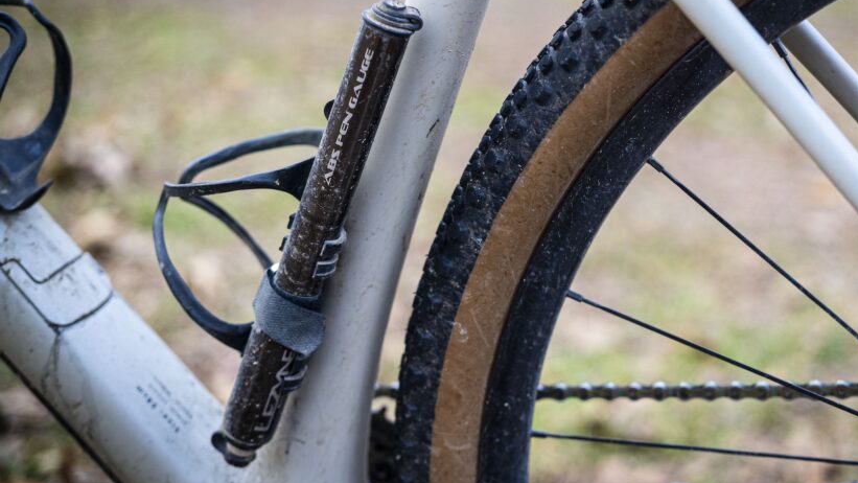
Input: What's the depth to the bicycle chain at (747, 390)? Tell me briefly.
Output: I'd say 0.724 m.
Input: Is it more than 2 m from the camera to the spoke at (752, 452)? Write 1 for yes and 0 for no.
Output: 0
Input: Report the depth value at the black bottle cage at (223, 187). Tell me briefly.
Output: 0.606 m.
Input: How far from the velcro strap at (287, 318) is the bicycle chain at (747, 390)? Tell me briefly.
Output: I'd say 0.272 m.
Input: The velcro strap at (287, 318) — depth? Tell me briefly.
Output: 0.618 m.
